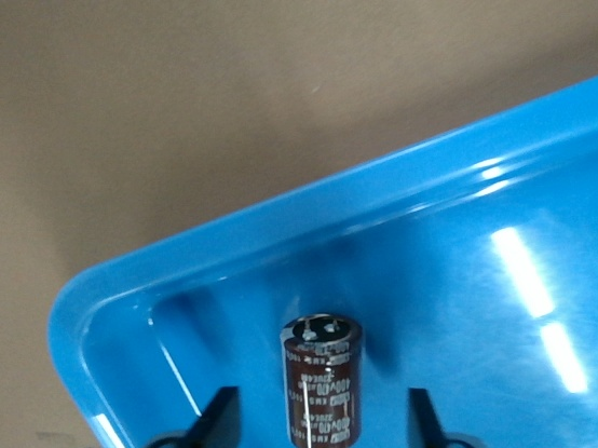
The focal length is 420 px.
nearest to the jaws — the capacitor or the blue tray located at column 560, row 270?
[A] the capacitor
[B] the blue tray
A

